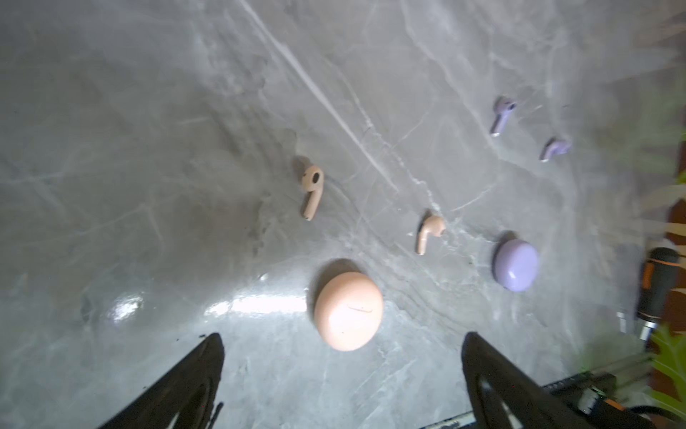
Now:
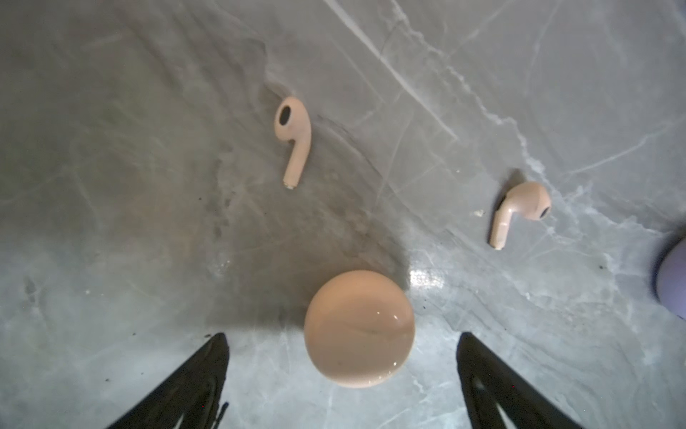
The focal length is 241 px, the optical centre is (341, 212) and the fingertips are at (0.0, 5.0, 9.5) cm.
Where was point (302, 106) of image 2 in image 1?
[321, 172]
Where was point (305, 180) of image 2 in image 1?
[316, 215]
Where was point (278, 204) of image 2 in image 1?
[297, 230]
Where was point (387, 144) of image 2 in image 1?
[363, 193]
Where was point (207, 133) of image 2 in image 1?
[255, 183]
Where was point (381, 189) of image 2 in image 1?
[359, 220]
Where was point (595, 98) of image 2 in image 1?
[459, 172]
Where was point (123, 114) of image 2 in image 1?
[196, 169]
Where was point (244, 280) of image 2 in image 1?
[270, 286]
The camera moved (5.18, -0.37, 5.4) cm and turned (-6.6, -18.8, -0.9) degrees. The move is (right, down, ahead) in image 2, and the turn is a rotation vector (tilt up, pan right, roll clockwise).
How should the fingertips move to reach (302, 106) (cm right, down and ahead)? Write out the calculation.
Match in image 1: (321, 172)
Lens distortion: small
With the camera's turn undone = (321, 172) rotated by (6.6, 18.8, 0.9) degrees = (403, 141)
Parallax in x = 403 - 302 = 101 px
Pixels from centre = 403 - 341 = 62 px
Depth = (focal length * move right - pixels from centre * move ahead) / parallax = (241 * 5.18 - 62 * 5.4) / 101 = (1248.38 - 334.8) / 101 = 913.58 / 101 = 9.0 cm
Right of the camera: about -1.5 cm
Down from the camera: about -3.7 cm
Offset = (right, down, depth) - fingertips = (-1.5, -3.7, 9.0) - (0.0, 5.0, 9.5) = (-1.5, -8.7, -0.5) cm
Is that point where the fingertips would close? no
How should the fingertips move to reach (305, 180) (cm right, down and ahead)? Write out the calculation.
Match in image 1: (316, 215)
Lens distortion: small
With the camera's turn undone = (316, 215) rotated by (6.6, 18.8, 0.9) degrees = (396, 187)
Parallax in x = 396 - 305 = 91 px
Pixels from centre = 396 - 341 = 55 px
Depth = (focal length * move right - pixels from centre * move ahead) / parallax = (241 * 5.18 - 55 * 5.4) / 91 = (1248.38 - 297) / 91 = 951.38 / 91 = 10.5 cm
Right of the camera = (x - centre x) * depth / focal length = (305 - 341) * 10.5 / 241 = -1.6 cm
Down from the camera = (y - centre y) * depth / focal length = (180 - 212) * 10.5 / 241 = -1.4 cm
Offset = (right, down, depth) - fingertips = (-1.6, -1.4, 10.5) - (0.0, 5.0, 9.5) = (-1.6, -6.4, 1.0) cm
Is that point where the fingertips would close? no
